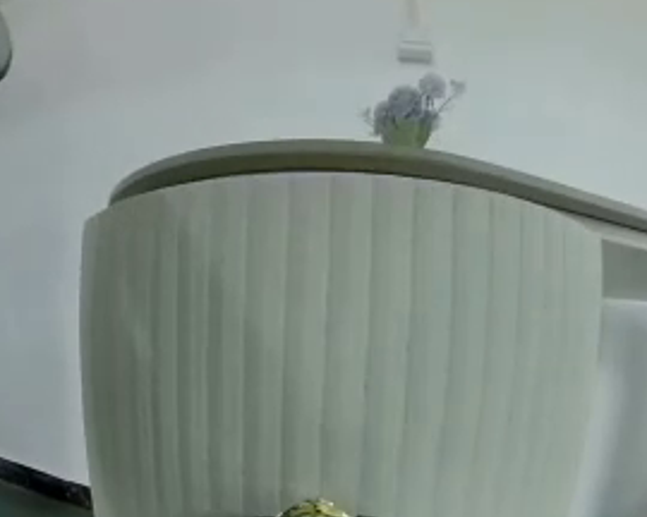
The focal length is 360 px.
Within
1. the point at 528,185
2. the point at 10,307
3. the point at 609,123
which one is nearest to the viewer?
the point at 528,185

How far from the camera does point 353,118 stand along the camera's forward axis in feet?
2.90

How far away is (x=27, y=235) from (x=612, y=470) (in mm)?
1786

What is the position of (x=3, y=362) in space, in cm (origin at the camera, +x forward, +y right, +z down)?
(92.8, -106.9, 29.1)

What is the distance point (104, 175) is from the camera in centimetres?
96.2

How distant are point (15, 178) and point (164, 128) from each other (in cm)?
60.7

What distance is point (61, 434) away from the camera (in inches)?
33.84

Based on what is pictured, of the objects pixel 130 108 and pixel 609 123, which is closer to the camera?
pixel 609 123

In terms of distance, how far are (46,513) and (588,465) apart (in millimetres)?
1537

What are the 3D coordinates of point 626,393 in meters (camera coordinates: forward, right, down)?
(0.679, 0.735, 0.286)

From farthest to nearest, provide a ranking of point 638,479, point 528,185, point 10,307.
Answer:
point 10,307
point 638,479
point 528,185

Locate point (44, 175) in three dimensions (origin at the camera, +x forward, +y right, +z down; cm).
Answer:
(100.4, -87.8, -30.3)

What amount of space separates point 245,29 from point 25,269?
975mm

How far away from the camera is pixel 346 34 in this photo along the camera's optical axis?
36.55 inches

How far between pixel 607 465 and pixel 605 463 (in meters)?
0.01

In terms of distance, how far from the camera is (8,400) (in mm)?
906

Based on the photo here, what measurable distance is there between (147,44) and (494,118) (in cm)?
101.0

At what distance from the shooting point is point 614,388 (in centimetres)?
68.1

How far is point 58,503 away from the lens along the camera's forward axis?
2.651 ft

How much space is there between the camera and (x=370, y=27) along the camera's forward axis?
3.031 ft

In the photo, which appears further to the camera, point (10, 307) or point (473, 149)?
point (10, 307)

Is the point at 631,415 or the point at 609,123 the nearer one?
the point at 631,415

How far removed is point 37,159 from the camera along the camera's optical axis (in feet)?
3.35
